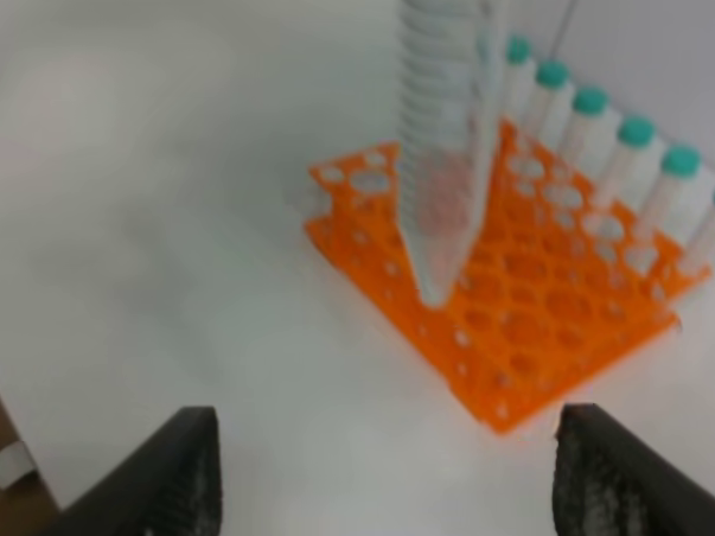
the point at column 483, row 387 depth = 0.399 m
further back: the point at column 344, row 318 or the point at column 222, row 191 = The point at column 222, row 191
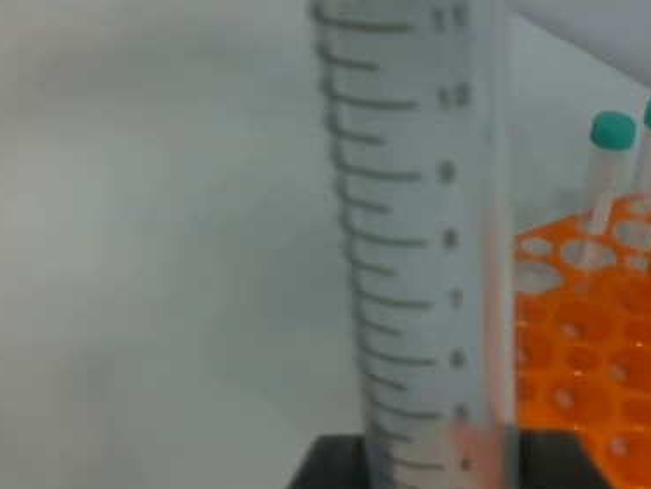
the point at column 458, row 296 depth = 0.104 m
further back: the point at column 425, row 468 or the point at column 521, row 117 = The point at column 521, row 117
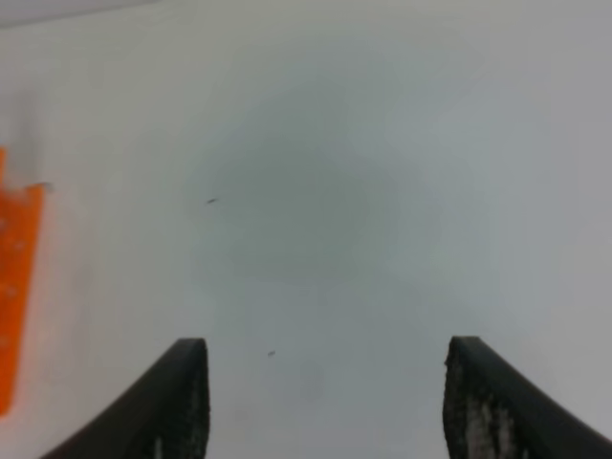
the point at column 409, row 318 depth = 0.350 m
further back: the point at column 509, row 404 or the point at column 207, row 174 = The point at column 207, row 174
